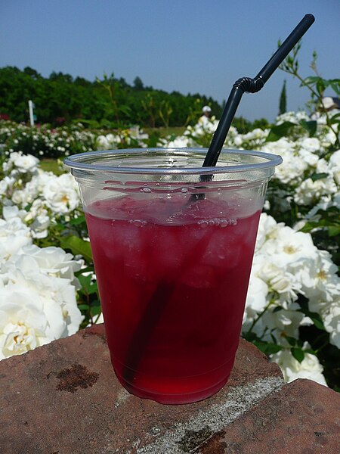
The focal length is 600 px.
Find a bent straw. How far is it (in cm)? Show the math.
Position in the image: (210, 160)
Opposite edges: (122, 374), (307, 14)
Apparent size = √((307 - 122)² + (374 - 14)²) = 405 px
True size ≈ 18.0 cm
Depth = focal length × true size / apparent size = 600 × 18.0 / 405 = 26.7 cm
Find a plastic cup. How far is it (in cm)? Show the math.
Position in the image: (171, 262)
Opposite edges: (171, 148), (174, 402)
Apparent size = √((174 - 171)² + (402 - 148)²) = 254 px
True size ≈ 11.2 cm
Depth = focal length × true size / apparent size = 600 × 11.2 / 254 = 26.5 cm
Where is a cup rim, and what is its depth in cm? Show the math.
Position in the image: (171, 170)
Opposite edges: (63, 161), (281, 161)
Apparent size = 281 - 63 = 218 px
True size ≈ 9.2 cm
Depth = focal length × true size / apparent size = 600 × 9.2 / 218 = 25.3 cm
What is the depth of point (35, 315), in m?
0.316
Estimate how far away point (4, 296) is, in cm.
31.4
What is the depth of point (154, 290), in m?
0.263
